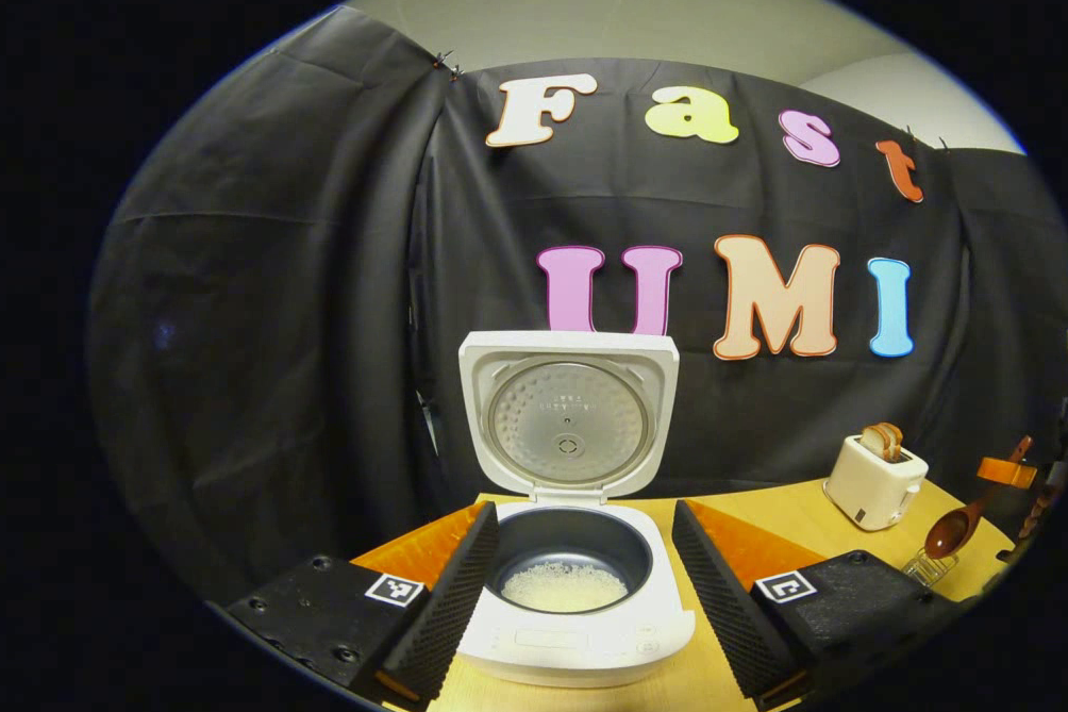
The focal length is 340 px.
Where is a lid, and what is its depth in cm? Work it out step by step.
Location: (568, 392)
Edges: (467, 412), (669, 419)
Span in pixels = sqrt((669 - 467)^2 + (419 - 412)^2) = 202 px
Physical span: about 22.0 cm
Distance from the camera = focal length * physical span / span in pixels = 340 * 22.0 / 202 = 37.0 cm
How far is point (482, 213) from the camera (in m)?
0.66
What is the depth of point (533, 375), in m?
0.34
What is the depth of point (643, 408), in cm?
35.1
